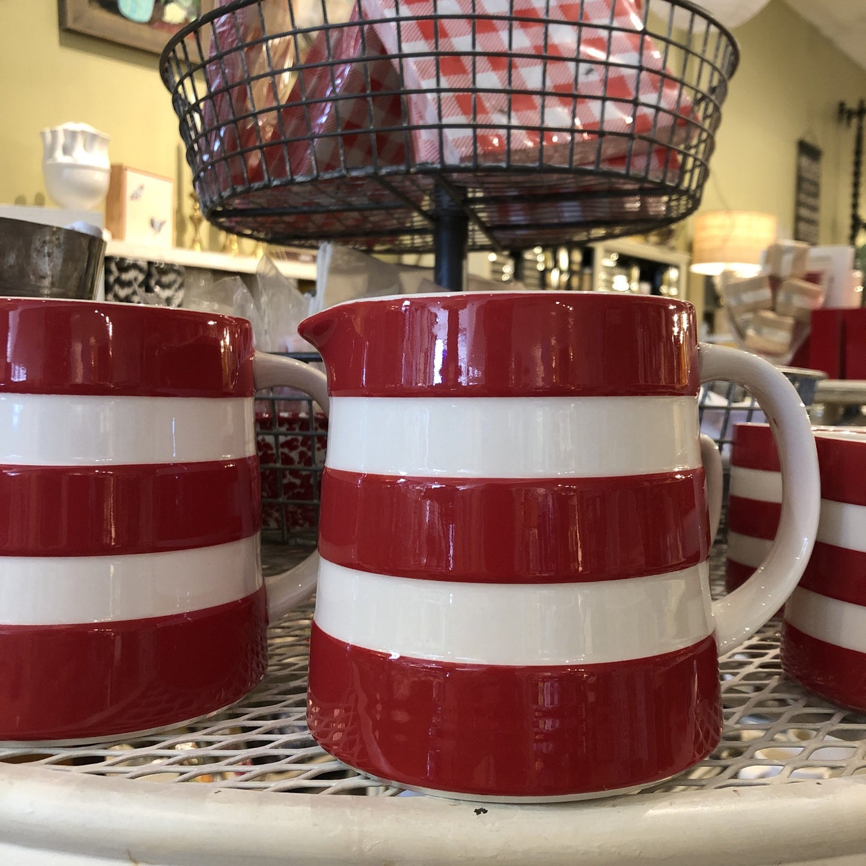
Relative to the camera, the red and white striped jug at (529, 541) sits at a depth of 34.9 cm.
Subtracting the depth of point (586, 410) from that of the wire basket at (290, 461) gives 19.5 cm.
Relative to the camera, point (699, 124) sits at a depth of 48.3 cm.
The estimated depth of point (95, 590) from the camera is 37.4 cm.
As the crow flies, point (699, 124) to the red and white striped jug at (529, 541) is 21.7 cm.
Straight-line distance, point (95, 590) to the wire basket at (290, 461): 18.1 cm.
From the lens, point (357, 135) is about 49.2 cm away.
